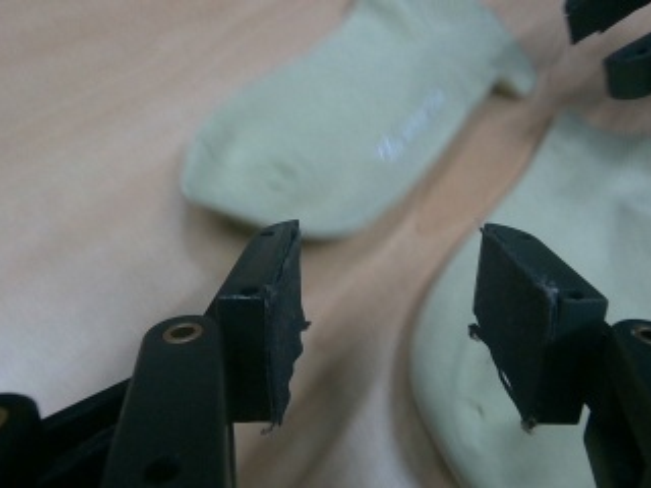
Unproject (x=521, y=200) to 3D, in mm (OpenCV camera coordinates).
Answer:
(81, -18, 178)

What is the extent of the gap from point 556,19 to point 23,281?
0.970ft

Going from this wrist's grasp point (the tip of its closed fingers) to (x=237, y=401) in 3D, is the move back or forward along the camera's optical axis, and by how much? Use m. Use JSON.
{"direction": "back", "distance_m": 0.034}

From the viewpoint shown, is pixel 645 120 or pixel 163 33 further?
pixel 645 120

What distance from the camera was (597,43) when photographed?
252 mm

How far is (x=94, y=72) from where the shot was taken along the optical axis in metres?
0.17

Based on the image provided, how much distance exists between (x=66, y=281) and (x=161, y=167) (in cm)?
4.8

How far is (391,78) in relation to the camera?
0.20 metres

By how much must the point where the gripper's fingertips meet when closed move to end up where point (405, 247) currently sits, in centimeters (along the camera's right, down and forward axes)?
(1.3, -0.6, 4.6)

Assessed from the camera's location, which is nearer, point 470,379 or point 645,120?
point 470,379

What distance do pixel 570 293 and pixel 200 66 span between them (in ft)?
0.54

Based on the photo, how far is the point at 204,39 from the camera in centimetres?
19.1

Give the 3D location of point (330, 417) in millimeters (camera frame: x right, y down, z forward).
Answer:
(2, 50, 126)

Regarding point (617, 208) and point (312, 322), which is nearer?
point (312, 322)

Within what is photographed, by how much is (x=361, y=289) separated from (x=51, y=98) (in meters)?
0.13

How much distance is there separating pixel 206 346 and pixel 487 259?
61 mm

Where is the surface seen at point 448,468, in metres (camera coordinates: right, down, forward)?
(0.036, 0.065, 0.125)

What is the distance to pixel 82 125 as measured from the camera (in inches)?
6.25

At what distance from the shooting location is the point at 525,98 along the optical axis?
213 millimetres

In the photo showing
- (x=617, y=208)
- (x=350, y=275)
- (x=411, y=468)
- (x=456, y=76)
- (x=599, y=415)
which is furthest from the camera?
(x=456, y=76)

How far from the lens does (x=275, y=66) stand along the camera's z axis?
0.19m

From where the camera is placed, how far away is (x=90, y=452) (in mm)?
63

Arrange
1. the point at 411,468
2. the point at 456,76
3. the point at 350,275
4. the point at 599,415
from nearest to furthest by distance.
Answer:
1. the point at 599,415
2. the point at 411,468
3. the point at 350,275
4. the point at 456,76

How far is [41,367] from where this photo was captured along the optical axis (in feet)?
0.39

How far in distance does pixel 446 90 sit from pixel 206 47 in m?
0.11

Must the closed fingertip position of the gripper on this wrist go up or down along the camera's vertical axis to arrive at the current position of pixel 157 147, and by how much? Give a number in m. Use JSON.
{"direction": "up", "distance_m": 0.042}

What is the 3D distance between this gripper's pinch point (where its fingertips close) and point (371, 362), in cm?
3.7
